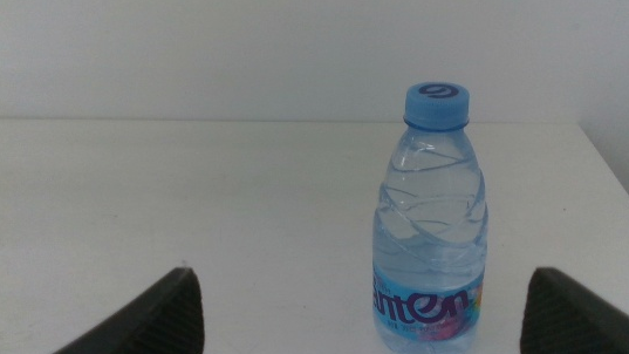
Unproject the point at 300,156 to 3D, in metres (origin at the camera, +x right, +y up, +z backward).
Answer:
(-0.015, 0.022, -0.566)

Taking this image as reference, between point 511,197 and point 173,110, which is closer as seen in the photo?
point 511,197

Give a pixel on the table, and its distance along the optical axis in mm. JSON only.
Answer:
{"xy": [172, 191], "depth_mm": 507}

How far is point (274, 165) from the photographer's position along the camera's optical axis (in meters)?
0.55

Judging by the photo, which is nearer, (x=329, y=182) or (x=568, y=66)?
(x=329, y=182)

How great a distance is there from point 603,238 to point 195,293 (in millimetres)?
393

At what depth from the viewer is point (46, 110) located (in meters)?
0.70

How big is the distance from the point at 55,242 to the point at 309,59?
329 mm

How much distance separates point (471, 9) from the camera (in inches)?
22.12

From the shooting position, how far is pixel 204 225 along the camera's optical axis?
17.85 inches

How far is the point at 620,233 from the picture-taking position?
0.42 m

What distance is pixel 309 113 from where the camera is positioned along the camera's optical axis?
65.1 centimetres

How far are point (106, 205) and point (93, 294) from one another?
4.95 inches

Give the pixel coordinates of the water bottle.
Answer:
(431, 225)

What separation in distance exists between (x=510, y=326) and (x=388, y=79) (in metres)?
0.35

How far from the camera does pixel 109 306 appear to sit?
0.37 m

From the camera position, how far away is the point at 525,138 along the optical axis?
0.58 metres

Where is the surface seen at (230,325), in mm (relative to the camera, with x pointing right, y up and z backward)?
(-54, -96, -349)

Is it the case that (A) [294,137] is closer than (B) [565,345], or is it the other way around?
(B) [565,345]
